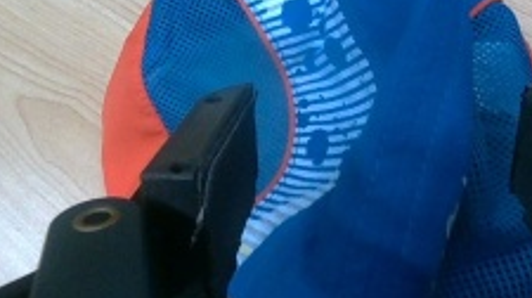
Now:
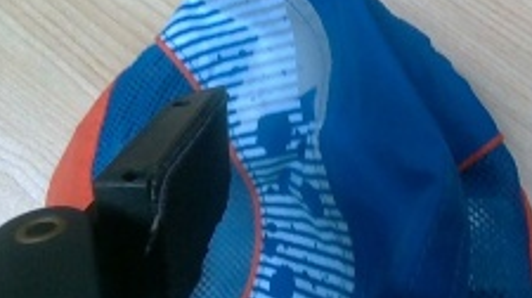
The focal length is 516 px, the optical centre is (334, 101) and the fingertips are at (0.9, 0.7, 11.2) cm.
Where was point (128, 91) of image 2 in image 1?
out of view
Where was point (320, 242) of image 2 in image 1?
[347, 96]
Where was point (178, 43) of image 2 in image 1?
out of view
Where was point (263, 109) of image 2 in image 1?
out of view
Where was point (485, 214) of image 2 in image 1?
[492, 53]
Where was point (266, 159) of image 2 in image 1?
[292, 37]
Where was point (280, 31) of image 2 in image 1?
out of view
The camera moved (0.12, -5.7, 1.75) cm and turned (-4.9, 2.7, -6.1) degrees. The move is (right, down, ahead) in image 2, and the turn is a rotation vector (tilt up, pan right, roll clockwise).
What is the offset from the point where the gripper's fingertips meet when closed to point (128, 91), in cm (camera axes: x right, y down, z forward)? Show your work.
In image 1: out of view, so can't triangulate
Depth by eye ≈ 15.6 cm
Right of the camera = (x - centre x) · depth / focal length = (128 - 334) · 15.6 / 516 = -6.2 cm
Down from the camera = (y - centre y) · depth / focal length = (91 - 101) · 15.6 / 516 = -0.3 cm
From the fingertips = (right, down, depth) - fingertips = (-6.2, -0.3, 15.6) - (0.9, 0.7, 11.2) = (-7.1, -1.0, 4.4) cm
Between the fingers? no
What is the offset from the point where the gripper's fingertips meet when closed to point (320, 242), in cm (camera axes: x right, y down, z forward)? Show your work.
In image 1: (347, 96)
Lens distortion: small
Corrected for the turn = (347, 96) rotated by (4.9, -2.7, 6.1) degrees = (326, 52)
Parallax in y = 52 - 242 = -190 px
Pixels from centre = 52 - 101 = -49 px
Depth = (focal length · move down - pixels from centre · move ahead) / parallax = (516 · (-5.7) - (-49) · 1.75) / (-190) = (-2941.2 - (-85.75)) / (-190) = -2855.45 / (-190) = 15.0 cm
Right of the camera = (x - centre x) · depth / focal length = (320 - 334) · 15.0 / 516 = -0.4 cm
Down from the camera = (y - centre y) · depth / focal length = (242 - 101) · 15.0 / 516 = 4.1 cm
From the fingertips = (right, down, depth) - fingertips = (-0.4, 4.1, 15.0) - (0.9, 0.7, 11.2) = (-1.3, 3.4, 3.8) cm
Between the fingers? no
